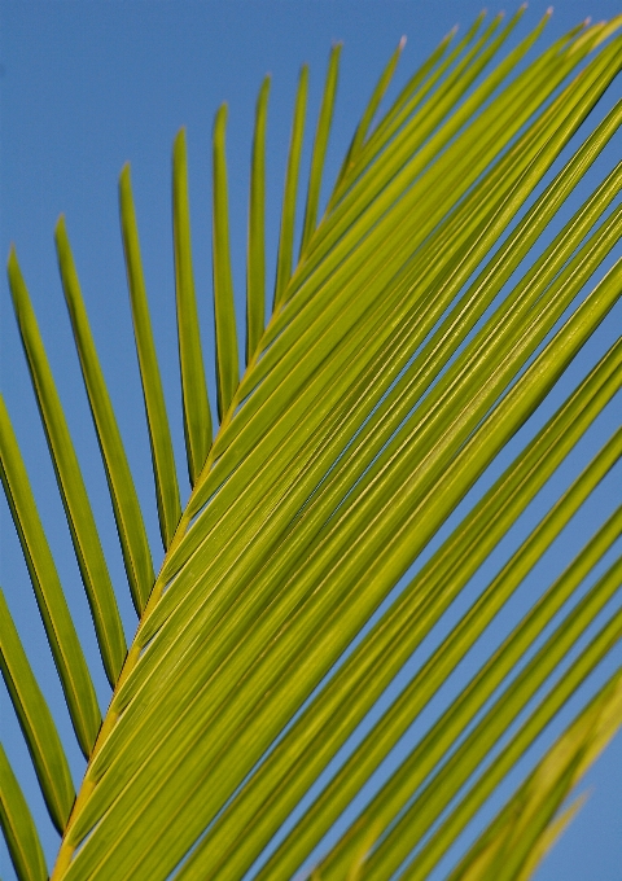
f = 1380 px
Prompt: depth from camera for the sunlit leaf blade at (x=70, y=486)
Tell me briefly.
Response: About 111.6 centimetres.

